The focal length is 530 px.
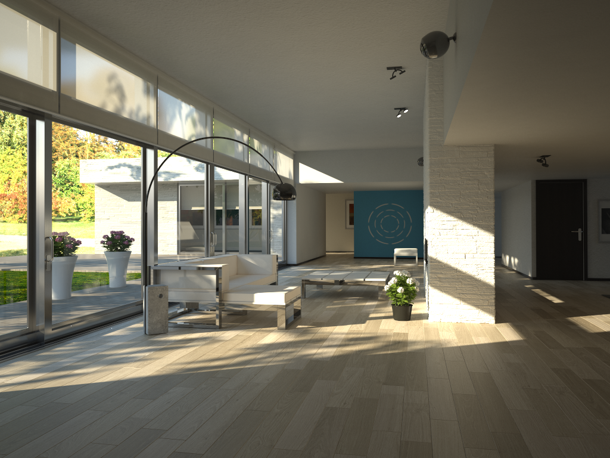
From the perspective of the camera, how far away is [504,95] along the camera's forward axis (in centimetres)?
361

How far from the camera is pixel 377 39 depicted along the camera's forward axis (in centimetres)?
564

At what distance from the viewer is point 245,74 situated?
6931mm

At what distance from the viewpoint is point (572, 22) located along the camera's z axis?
7.57 ft

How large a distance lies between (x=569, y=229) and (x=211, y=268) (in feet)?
25.4

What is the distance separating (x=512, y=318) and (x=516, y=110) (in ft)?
9.60

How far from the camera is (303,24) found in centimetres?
521

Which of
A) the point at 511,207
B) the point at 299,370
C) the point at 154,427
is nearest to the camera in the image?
the point at 154,427

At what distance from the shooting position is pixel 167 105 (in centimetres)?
694

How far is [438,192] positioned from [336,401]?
3274 millimetres

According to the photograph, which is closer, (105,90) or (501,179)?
(105,90)

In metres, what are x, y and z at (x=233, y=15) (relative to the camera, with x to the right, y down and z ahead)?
(-0.68, -1.95, 4.99)

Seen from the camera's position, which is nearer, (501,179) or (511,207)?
(501,179)

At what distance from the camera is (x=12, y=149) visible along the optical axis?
15.1 ft

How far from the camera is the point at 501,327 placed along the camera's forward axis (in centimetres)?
555

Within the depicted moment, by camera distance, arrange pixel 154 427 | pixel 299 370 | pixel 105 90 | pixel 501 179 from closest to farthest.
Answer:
pixel 154 427 < pixel 299 370 < pixel 105 90 < pixel 501 179

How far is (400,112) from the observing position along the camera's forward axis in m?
9.26

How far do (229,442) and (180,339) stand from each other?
251 cm

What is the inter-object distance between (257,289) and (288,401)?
2.65 m

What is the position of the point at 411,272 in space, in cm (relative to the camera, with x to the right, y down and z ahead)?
(241, 114, 1196)

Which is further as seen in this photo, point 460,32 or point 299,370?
point 299,370

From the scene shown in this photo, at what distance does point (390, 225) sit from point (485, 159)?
1127cm

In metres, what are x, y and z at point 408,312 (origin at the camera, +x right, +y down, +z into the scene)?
(1.16, 1.01, 5.92)
